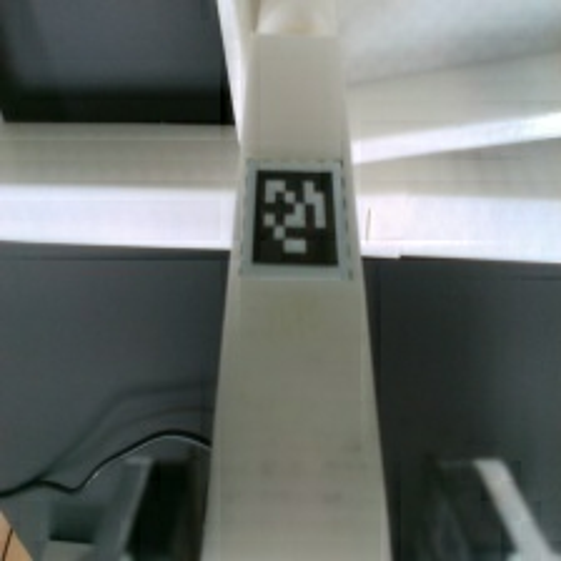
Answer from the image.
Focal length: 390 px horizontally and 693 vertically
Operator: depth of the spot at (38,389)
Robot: Around 12.0 in.
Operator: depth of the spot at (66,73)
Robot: Around 7.6 in.
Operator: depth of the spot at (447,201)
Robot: Around 6.8 in.
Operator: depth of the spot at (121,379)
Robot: Around 11.5 in.
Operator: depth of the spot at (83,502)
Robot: Around 14.8 in.
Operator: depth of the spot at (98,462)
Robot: Around 13.5 in.
